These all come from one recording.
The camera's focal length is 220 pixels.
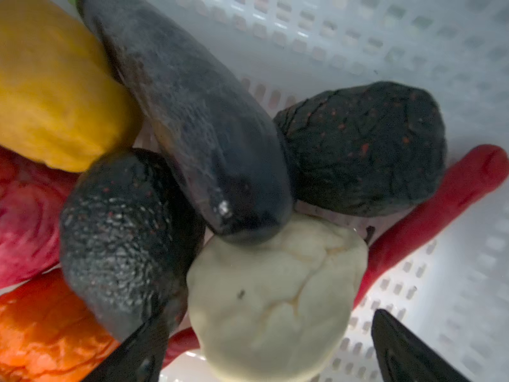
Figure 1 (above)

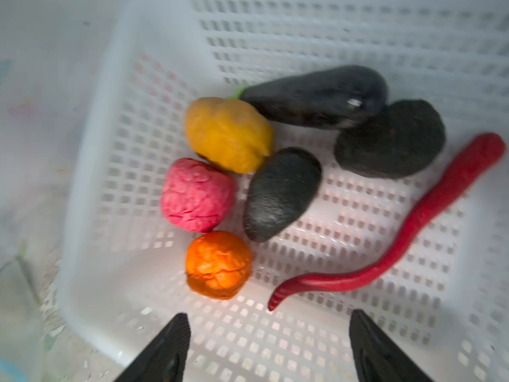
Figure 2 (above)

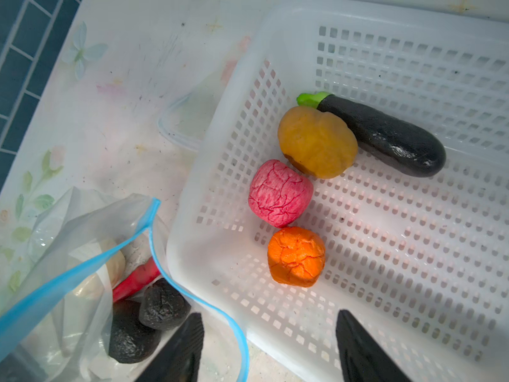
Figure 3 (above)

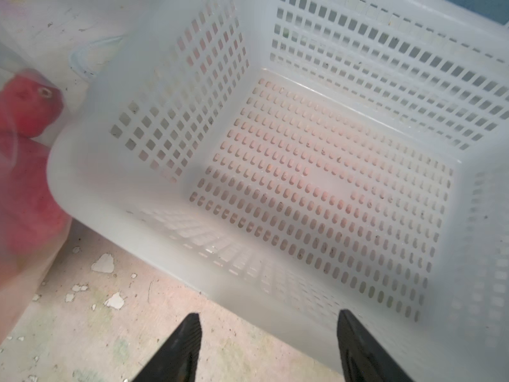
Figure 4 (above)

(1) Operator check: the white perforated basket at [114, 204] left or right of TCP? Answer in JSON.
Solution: {"result": "left"}
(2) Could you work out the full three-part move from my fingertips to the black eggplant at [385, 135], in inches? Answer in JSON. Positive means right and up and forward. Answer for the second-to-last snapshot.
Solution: {"right_in": 4.8, "up_in": 1.7, "forward_in": 6.1}
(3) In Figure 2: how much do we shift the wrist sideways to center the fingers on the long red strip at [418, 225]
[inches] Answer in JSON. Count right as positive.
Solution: {"right_in": 5.4}
